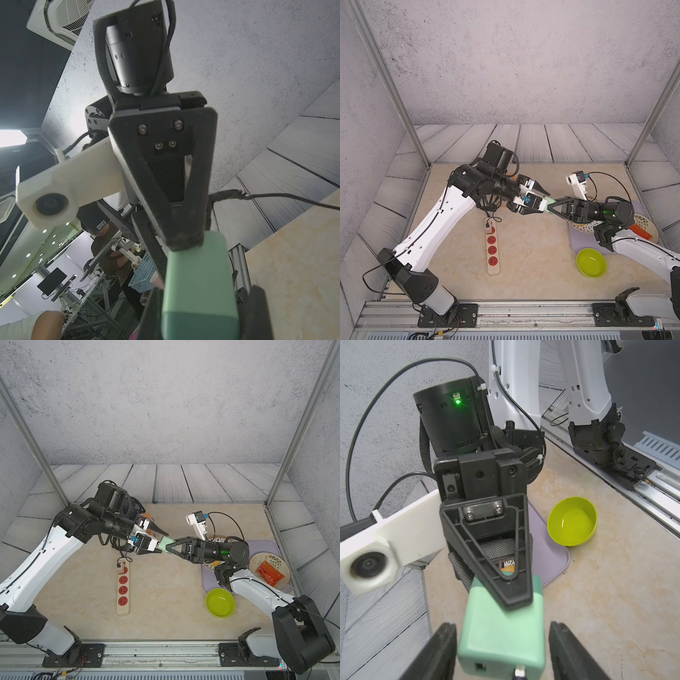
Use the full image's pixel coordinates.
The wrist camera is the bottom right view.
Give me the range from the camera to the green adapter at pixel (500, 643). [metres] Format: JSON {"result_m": 0.08}
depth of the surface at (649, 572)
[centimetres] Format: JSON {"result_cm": 36}
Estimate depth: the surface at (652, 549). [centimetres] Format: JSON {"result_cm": 38}
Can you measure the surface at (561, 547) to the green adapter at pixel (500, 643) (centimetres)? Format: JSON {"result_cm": 41}
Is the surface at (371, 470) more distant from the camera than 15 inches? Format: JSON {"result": true}
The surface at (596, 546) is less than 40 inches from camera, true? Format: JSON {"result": true}
